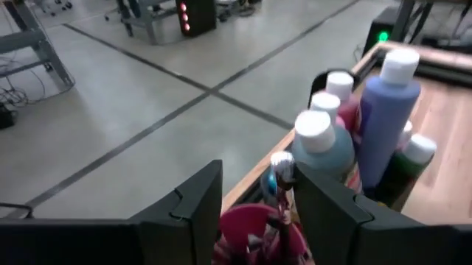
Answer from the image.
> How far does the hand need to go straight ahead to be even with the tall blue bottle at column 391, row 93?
13.1 centimeters
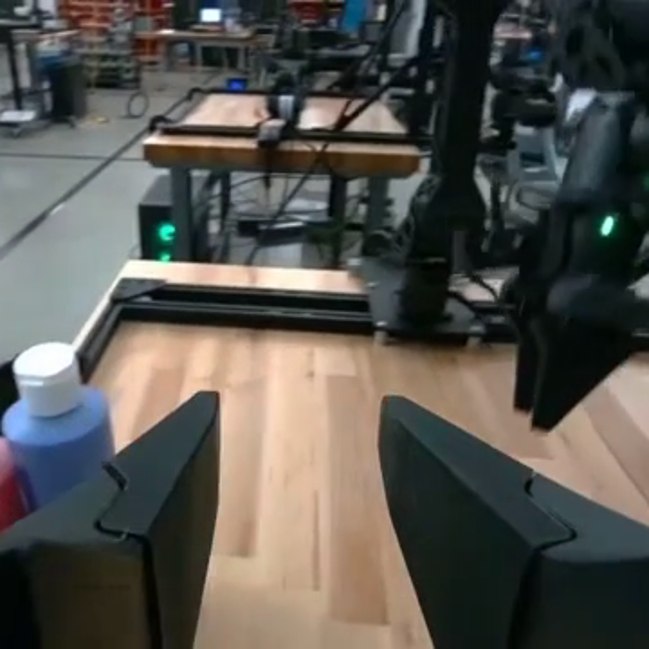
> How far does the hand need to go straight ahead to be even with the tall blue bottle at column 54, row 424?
14.0 centimeters
